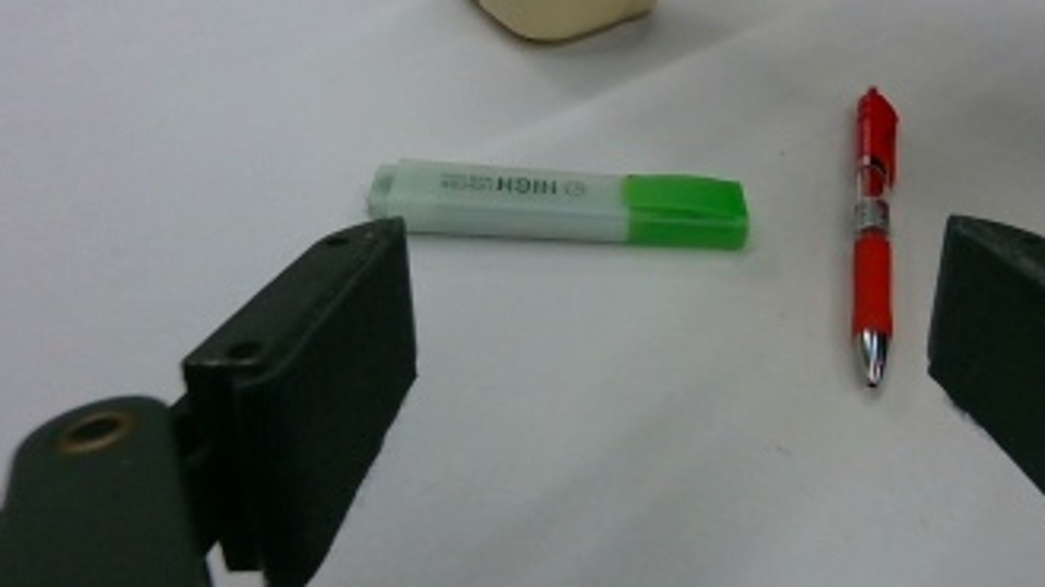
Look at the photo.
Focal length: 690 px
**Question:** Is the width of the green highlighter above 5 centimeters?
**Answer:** No

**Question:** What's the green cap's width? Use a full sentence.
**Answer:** The green cap is roughly 2.4 centimeters across.

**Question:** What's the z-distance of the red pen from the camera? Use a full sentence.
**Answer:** The camera sees the red pen at a depth of 27.5 centimeters.

